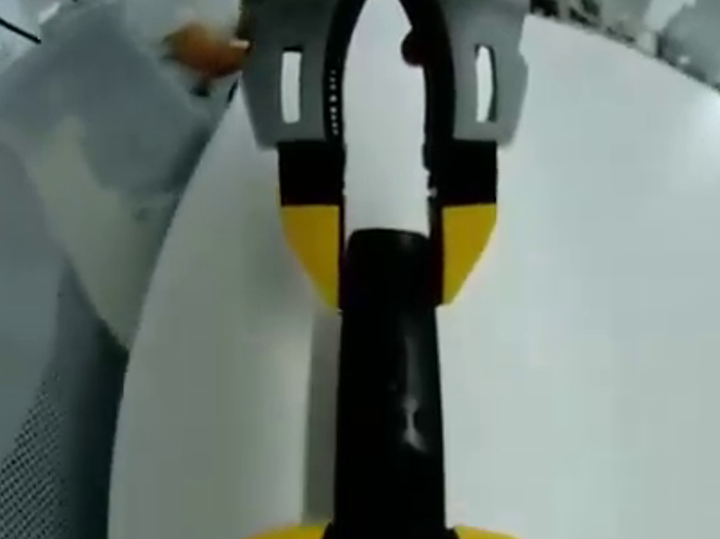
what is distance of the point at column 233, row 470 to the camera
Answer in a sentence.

The depth is 15.2 centimetres.

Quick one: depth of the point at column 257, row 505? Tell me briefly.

Depth: 14.3 centimetres.

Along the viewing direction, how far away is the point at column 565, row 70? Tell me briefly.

Roughly 40.2 centimetres.

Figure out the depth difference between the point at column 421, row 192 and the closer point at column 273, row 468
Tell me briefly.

by 9.6 centimetres

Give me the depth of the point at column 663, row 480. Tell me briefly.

Somewhere near 13.6 centimetres.

